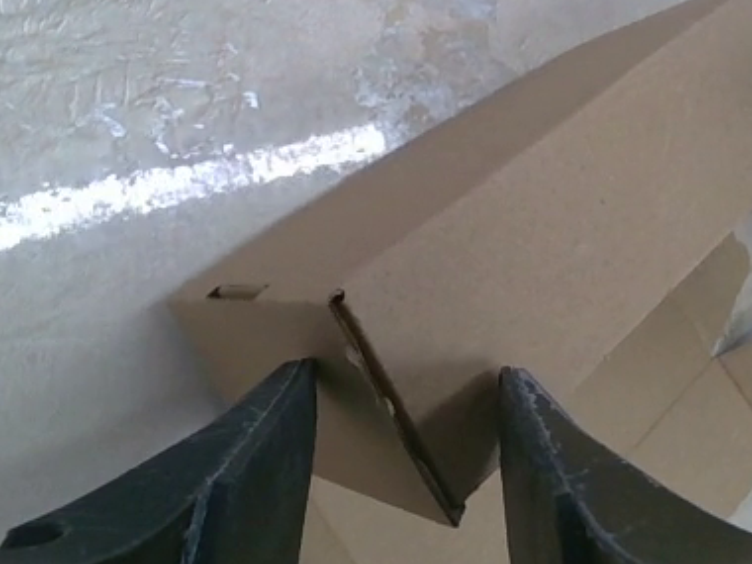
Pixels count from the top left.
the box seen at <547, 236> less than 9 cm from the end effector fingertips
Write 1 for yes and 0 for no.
1
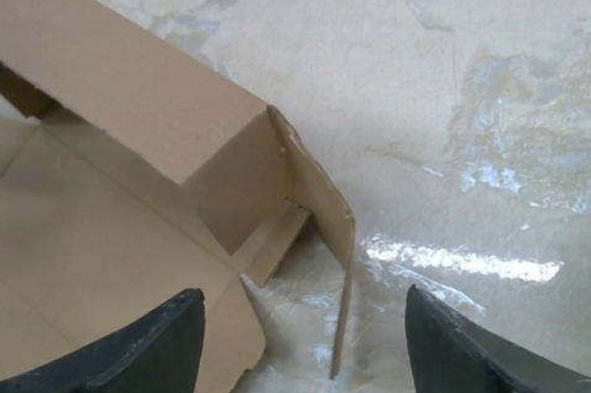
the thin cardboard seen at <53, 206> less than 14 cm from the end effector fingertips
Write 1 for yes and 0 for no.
0
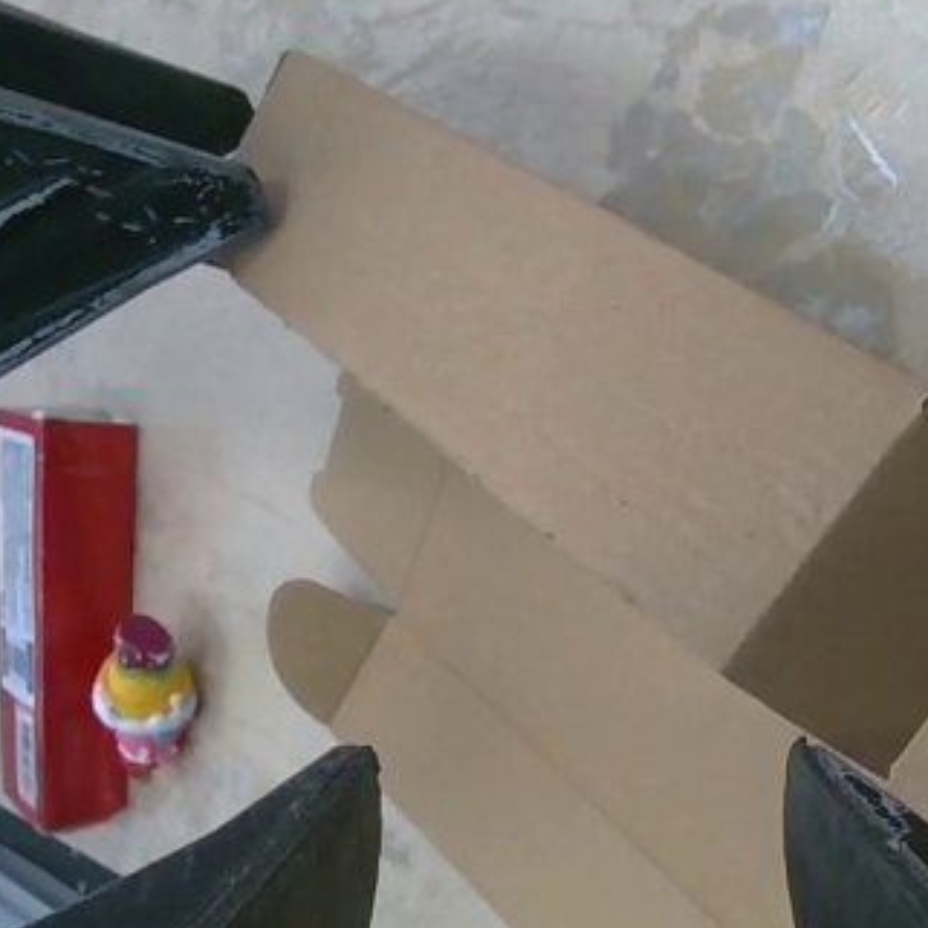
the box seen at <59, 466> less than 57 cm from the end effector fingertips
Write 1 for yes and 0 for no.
1
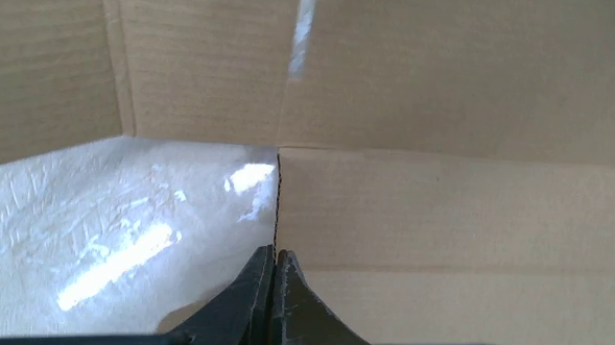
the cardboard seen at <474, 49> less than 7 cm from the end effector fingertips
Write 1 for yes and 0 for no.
0
